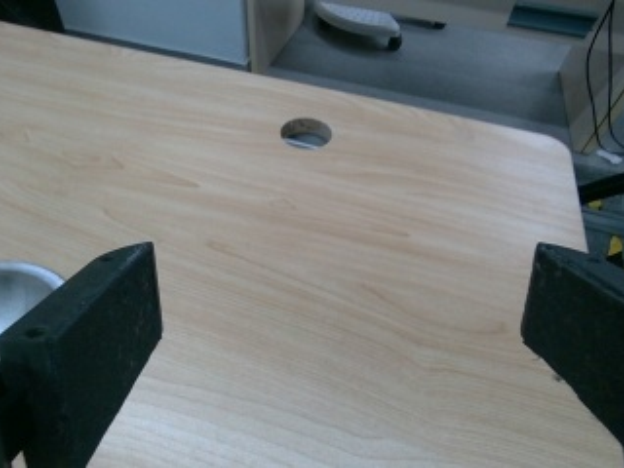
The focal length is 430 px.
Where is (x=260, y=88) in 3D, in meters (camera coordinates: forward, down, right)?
(0.457, -0.157, -0.056)

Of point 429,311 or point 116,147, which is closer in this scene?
point 429,311

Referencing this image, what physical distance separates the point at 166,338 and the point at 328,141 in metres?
0.24

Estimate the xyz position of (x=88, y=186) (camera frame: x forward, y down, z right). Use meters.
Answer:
(0.347, -0.040, -0.185)

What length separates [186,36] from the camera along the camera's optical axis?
148.7 cm

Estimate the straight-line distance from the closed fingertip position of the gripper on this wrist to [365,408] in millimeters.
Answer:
161

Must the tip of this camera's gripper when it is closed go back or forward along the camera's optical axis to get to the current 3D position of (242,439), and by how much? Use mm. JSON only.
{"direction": "forward", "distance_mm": 114}

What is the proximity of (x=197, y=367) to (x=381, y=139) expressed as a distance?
0.27m

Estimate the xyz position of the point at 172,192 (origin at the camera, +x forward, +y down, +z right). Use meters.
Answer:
(0.347, -0.035, -0.115)

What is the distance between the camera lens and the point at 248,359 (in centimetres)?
25.6

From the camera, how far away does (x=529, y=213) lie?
0.35 m

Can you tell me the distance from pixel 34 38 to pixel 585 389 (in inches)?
24.99

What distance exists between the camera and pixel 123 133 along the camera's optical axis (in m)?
0.39

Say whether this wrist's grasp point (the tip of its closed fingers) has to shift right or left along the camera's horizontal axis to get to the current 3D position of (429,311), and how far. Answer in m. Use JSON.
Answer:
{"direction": "right", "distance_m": 0.072}

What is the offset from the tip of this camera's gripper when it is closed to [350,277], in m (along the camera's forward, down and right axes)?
(0.188, 0.025, 0.020)

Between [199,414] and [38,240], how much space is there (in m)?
0.18

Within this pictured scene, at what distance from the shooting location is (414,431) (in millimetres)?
235

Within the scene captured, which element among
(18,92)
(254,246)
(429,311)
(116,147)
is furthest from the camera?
(18,92)

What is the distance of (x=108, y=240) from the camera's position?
1.019ft

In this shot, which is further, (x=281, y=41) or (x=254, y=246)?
(x=281, y=41)

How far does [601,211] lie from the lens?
1239mm

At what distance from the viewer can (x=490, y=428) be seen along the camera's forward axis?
0.24 metres

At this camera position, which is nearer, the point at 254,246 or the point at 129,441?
the point at 129,441

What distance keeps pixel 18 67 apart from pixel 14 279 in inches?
12.19

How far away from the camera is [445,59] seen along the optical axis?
5.773ft

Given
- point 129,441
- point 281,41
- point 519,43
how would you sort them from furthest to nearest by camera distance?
point 519,43, point 281,41, point 129,441
